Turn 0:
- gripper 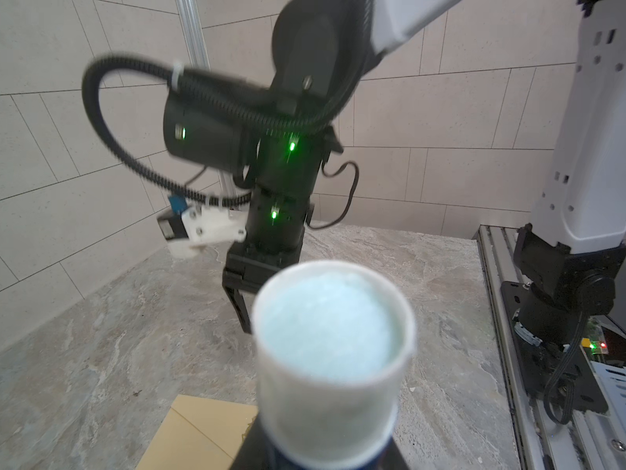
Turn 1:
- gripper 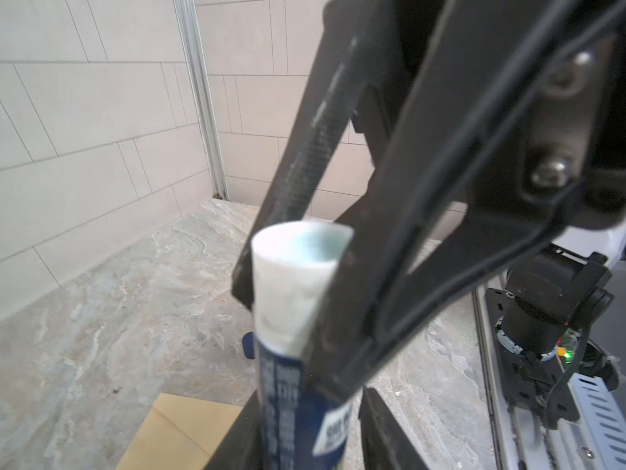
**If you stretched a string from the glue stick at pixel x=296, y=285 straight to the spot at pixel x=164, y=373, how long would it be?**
391 millimeters.

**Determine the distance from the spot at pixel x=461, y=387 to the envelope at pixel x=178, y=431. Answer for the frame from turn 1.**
343 millimeters.

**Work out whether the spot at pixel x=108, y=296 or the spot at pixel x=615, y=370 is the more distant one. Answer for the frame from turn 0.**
The spot at pixel x=108, y=296.

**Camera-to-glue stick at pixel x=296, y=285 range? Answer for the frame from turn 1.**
47 millimeters.

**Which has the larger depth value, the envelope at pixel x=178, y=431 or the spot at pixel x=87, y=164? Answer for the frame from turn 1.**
The spot at pixel x=87, y=164.

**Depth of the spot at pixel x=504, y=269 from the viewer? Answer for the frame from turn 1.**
69 millimeters.

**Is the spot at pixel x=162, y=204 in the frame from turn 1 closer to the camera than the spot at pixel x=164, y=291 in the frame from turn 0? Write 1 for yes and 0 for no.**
0

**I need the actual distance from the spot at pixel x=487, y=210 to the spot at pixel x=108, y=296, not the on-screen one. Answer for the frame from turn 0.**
830 millimeters.

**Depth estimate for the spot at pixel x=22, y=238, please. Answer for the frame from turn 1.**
456 millimeters.

